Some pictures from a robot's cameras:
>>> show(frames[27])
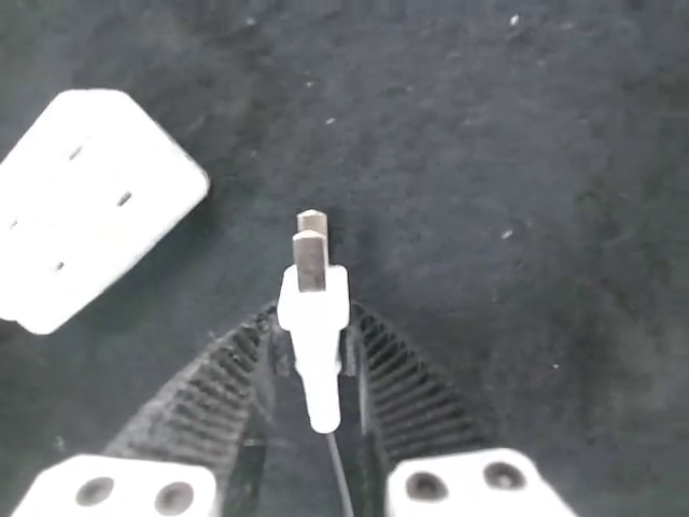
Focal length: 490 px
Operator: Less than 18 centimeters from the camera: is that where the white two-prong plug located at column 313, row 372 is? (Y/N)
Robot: Y.
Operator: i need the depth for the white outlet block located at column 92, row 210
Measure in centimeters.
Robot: 9.4 centimeters.
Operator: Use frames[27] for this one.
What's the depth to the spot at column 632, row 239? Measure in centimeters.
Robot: 11.3 centimeters.
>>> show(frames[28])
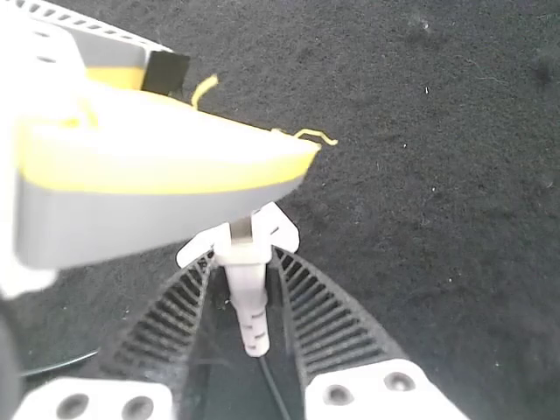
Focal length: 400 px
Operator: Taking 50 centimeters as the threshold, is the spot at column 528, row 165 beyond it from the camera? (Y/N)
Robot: N.
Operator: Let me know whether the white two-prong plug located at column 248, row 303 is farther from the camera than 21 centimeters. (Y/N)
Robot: N.
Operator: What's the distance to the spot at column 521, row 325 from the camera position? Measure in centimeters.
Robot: 17.1 centimeters.
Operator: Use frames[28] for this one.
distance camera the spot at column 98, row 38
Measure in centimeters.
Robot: 10.3 centimeters.
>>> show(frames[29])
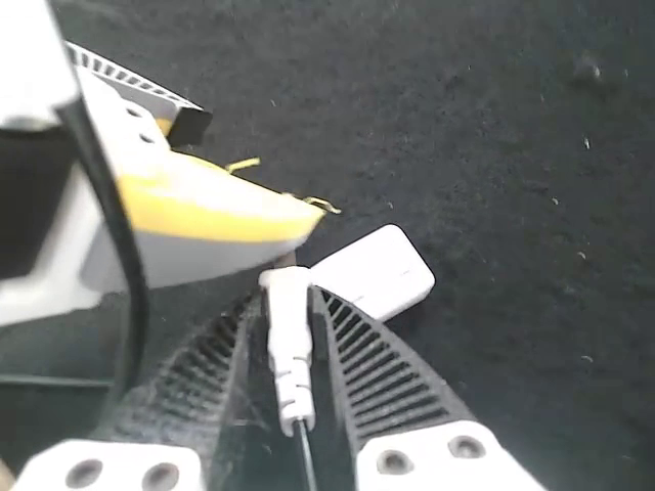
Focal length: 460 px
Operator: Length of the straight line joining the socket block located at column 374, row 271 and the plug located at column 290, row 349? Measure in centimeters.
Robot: 7.6 centimeters.
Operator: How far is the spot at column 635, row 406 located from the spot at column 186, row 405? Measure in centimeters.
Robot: 17.8 centimeters.
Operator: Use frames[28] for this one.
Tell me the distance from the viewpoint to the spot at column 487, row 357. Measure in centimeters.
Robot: 16.7 centimeters.
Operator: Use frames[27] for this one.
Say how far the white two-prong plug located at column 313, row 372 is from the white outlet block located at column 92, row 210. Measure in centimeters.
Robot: 5.9 centimeters.
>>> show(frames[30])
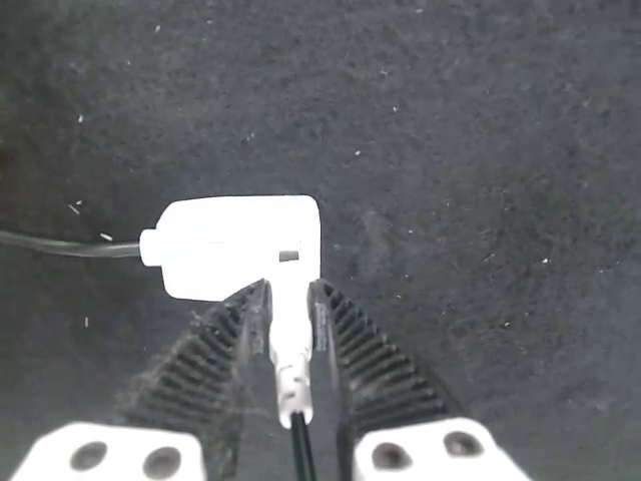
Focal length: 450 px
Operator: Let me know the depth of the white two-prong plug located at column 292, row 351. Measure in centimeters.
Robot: 11.3 centimeters.
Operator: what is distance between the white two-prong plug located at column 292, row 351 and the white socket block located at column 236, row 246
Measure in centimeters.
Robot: 4.1 centimeters.
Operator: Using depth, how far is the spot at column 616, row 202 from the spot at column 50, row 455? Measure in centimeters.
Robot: 15.8 centimeters.
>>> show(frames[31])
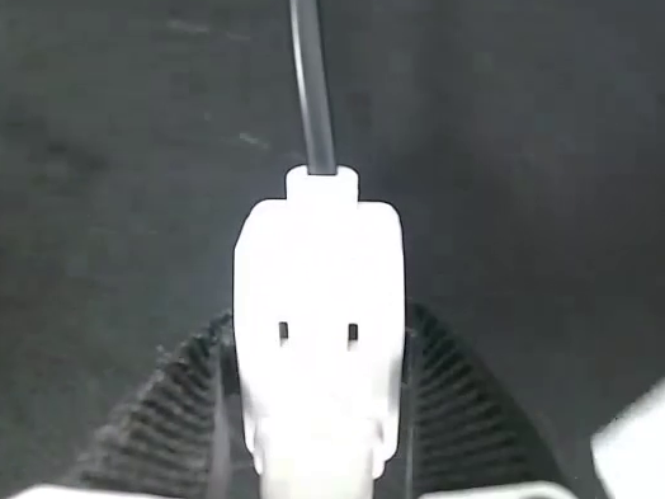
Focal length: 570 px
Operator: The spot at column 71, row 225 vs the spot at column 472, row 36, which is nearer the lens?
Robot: The spot at column 472, row 36.
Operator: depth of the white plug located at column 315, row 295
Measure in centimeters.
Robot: 11.0 centimeters.
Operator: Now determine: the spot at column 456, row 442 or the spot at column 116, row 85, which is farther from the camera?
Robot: The spot at column 116, row 85.
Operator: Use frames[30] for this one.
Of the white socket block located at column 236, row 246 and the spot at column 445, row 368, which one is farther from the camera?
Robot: The spot at column 445, row 368.
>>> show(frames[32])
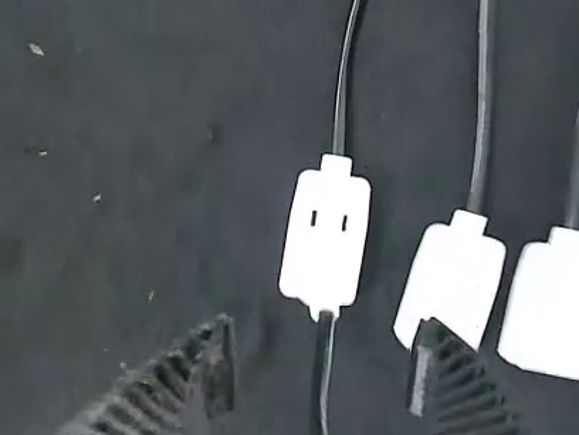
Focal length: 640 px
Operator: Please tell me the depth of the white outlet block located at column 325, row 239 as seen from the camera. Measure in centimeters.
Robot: 25.9 centimeters.
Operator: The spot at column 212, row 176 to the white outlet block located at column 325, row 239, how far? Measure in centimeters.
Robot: 5.2 centimeters.
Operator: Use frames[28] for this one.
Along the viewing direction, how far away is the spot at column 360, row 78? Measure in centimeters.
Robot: 22.7 centimeters.
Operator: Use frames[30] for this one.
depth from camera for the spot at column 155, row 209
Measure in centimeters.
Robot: 14.3 centimeters.
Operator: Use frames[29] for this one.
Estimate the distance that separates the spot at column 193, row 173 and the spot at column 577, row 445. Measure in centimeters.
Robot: 17.1 centimeters.
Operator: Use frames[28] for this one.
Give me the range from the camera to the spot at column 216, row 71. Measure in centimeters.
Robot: 23.1 centimeters.
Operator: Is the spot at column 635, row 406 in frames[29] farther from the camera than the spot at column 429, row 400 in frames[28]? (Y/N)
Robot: Y.
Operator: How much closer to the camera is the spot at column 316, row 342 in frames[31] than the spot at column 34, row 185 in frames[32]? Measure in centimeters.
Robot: 15.1 centimeters.
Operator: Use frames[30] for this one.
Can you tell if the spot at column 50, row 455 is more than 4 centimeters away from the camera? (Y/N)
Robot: Y.
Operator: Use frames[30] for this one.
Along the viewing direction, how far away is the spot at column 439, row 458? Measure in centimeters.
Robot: 7.2 centimeters.
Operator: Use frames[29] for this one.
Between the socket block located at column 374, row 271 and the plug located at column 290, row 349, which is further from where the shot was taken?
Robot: The socket block.
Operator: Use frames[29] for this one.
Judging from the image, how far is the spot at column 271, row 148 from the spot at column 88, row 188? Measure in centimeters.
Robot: 15.3 centimeters.
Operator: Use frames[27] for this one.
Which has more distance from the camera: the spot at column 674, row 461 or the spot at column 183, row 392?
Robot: The spot at column 674, row 461.
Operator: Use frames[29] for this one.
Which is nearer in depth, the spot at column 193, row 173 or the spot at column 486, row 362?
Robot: The spot at column 193, row 173.
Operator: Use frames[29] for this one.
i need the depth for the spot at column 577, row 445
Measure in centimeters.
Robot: 17.5 centimeters.
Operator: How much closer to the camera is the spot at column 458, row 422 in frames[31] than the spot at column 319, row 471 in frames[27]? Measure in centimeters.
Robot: 4.2 centimeters.
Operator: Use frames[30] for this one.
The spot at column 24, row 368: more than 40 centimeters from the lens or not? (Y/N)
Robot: N.
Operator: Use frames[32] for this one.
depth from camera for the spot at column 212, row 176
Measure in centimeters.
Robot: 26.0 centimeters.
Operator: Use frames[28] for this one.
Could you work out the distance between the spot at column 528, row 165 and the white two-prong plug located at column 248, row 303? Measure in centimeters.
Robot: 16.6 centimeters.
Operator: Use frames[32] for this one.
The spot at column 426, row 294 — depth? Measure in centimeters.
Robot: 25.8 centimeters.
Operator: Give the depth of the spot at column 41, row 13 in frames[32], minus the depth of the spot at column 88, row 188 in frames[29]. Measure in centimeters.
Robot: 18.0 centimeters.
